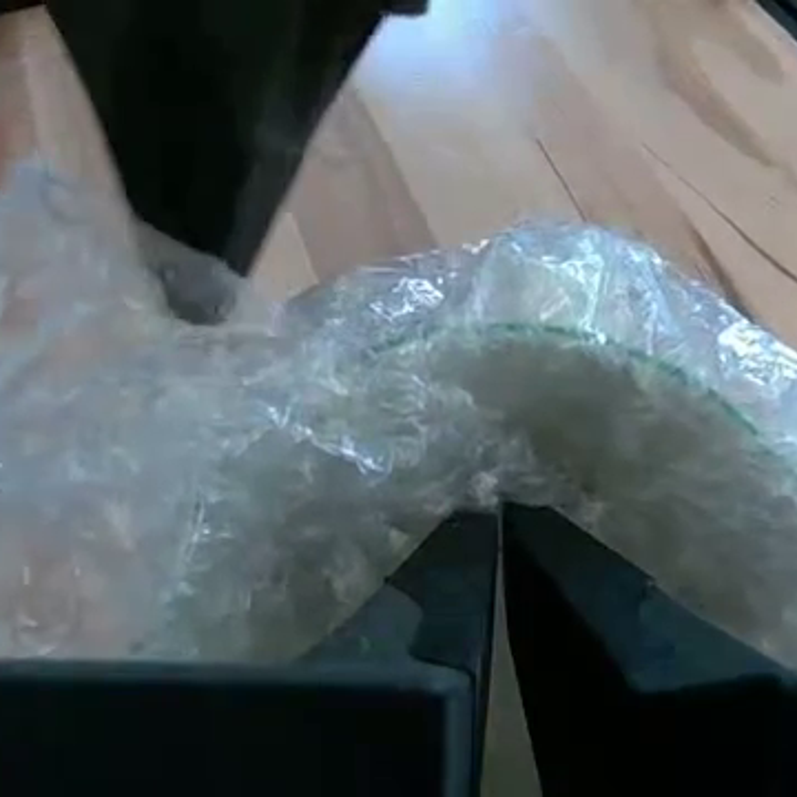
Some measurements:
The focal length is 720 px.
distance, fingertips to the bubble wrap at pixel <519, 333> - 31mm
